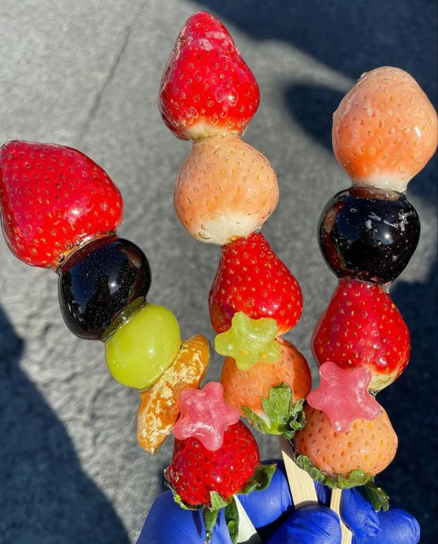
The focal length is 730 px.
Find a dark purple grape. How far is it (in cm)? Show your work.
Position in the image: (102, 285)
Edge pixels: (72, 332), (131, 243)
Size in the image = sqrt((131 - 72)**2 + (332 - 243)**2) = 107 px
True size ~ 3.1 cm
Distance from the camera = focal length * true size / size in the image = 730 * 3.1 / 107 = 21.1 cm
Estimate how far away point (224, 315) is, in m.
0.216
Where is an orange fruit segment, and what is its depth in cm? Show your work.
Position in the image: (169, 391)
Edge pixels: (140, 445), (203, 337)
Size in the image = sqrt((203 - 140)**2 + (445 - 337)**2) = 125 px
True size ~ 3.7 cm
Distance from the camera = focal length * true size / size in the image = 730 * 3.7 / 125 = 21.6 cm
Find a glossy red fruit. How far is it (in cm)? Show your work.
Position in the image: (206, 83)
Edge pixels: (203, 11), (209, 134)
Size in the image = sqrt((209 - 203)**2 + (134 - 11)**2) = 123 px
True size ~ 3.6 cm
Distance from the camera = focal length * true size / size in the image = 730 * 3.6 / 123 = 21.4 cm
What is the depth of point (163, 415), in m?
0.216
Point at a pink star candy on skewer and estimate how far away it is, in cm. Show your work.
Position in the image: (344, 395)
Edge pixels: (319, 373), (371, 419)
Size in the image = sqrt((371 - 319)**2 + (419 - 373)**2) = 69 px
True size ~ 1.9 cm
Distance from the camera = focal length * true size / size in the image = 730 * 1.9 / 69 = 20.1 cm
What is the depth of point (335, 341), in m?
0.214
